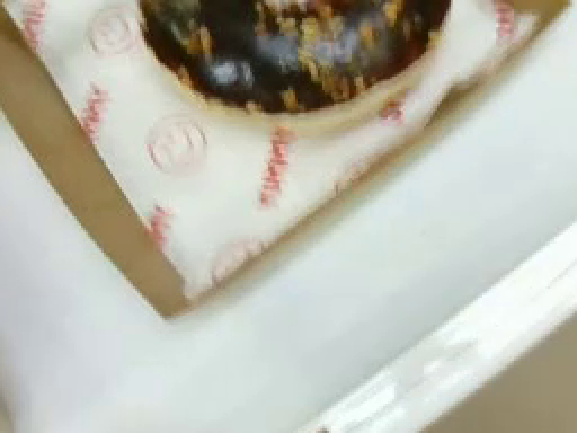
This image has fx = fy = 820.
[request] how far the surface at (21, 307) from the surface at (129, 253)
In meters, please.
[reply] 0.048 m
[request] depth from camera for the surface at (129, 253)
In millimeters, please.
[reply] 230 mm
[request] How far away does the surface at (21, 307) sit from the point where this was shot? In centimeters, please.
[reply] 25.0 cm
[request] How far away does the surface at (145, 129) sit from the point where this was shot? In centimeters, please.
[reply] 24.9 cm
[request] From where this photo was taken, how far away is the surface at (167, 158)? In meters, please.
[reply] 0.247 m
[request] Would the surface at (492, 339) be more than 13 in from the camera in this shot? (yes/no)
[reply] no
